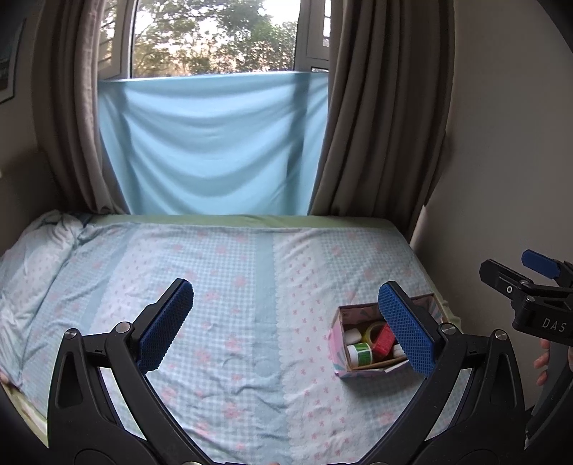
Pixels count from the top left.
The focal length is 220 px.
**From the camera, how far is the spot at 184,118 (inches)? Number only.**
35.0

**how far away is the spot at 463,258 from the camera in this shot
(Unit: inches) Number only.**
26.7

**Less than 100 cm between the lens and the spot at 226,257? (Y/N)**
Y

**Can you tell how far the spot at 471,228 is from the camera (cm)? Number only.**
64.4

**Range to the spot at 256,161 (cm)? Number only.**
105.7

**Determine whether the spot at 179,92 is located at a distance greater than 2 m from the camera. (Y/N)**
N

